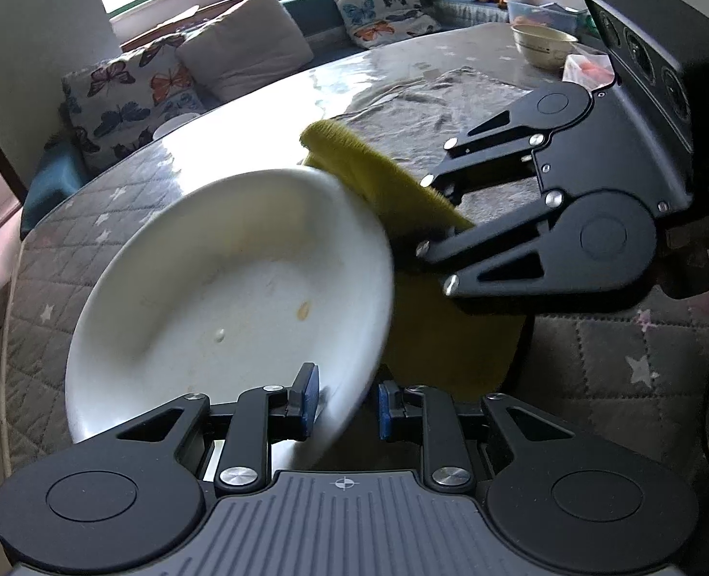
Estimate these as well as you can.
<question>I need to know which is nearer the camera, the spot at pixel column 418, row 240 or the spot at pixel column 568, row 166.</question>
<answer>the spot at pixel column 568, row 166</answer>
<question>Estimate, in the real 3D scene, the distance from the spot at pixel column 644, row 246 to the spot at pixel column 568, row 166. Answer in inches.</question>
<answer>2 in</answer>
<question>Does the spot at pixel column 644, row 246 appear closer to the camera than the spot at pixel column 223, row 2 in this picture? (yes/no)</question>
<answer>yes</answer>
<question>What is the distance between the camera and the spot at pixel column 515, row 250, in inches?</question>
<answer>5 in</answer>
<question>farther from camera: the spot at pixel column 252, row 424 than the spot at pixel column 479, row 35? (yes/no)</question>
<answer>no</answer>
